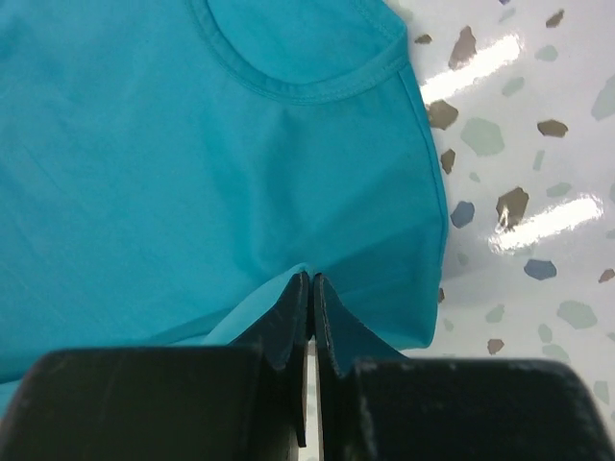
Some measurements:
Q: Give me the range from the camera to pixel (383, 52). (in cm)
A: 20.4 centimeters
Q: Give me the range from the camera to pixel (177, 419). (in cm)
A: 3.0 centimeters
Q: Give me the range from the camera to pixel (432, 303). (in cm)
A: 23.0 centimeters
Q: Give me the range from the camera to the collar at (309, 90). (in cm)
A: 22.4 centimeters
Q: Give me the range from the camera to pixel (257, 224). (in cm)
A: 25.4 centimeters
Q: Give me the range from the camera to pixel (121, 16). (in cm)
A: 26.1 centimeters
